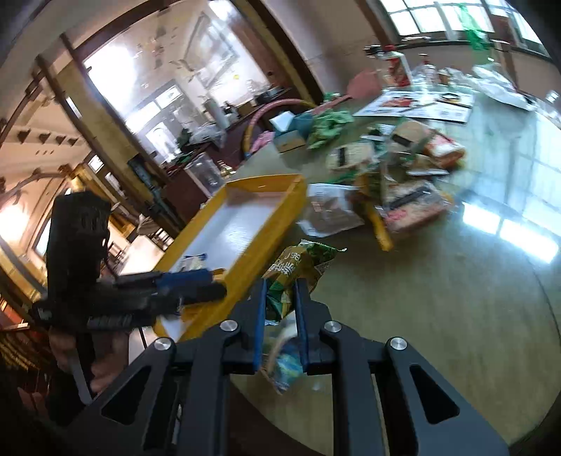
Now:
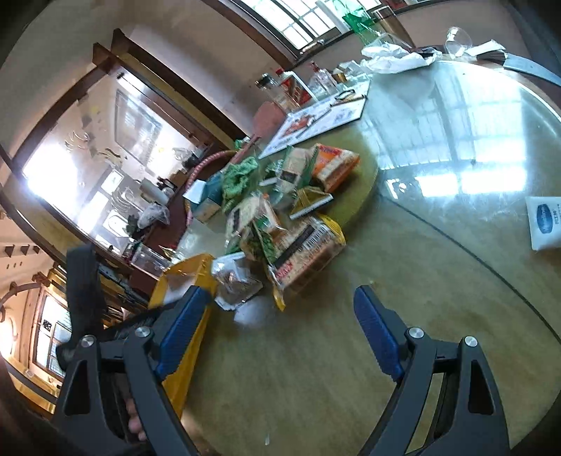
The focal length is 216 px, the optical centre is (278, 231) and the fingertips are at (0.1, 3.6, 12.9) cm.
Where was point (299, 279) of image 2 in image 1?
[412, 227]
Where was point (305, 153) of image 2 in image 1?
[425, 127]
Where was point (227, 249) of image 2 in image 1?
[328, 178]
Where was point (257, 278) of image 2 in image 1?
[357, 214]
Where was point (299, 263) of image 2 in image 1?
[414, 213]
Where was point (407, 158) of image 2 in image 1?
[498, 174]
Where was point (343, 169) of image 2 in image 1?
[454, 155]
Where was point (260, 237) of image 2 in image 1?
[381, 177]
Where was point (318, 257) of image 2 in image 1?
[433, 214]
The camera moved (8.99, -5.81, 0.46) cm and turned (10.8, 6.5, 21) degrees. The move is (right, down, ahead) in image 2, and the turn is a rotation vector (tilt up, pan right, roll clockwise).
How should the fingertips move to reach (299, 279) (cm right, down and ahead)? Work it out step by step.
Same point in image 1: (412, 227)
Lens distortion: too large to triangulate
Estimated depth ≈ 20.2 cm
Right of the camera = (x - centre x) · depth / focal length = (299 - 278) · 20.2 / 216 = 2.0 cm
Down from the camera = (y - centre y) · depth / focal length = (279 - 231) · 20.2 / 216 = 4.5 cm
From the fingertips = (right, down, depth) - fingertips = (2.0, 4.5, 20.2) - (0.1, 3.6, 12.9) = (1.9, 0.9, 7.3) cm
Would the fingertips close on that exact spot? no
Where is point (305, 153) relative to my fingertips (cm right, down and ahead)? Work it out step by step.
Same point in image 1: (425, 127)
Lens distortion: too large to triangulate
Estimated depth ≈ 29.3 cm
Right of the camera ≈ 3.8 cm
Down from the camera ≈ -11.2 cm
From the fingertips = (right, down, depth) - fingertips = (3.8, -11.2, 29.3) - (0.1, 3.6, 12.9) = (3.7, -14.8, 16.4) cm
Would the fingertips close on that exact spot? no
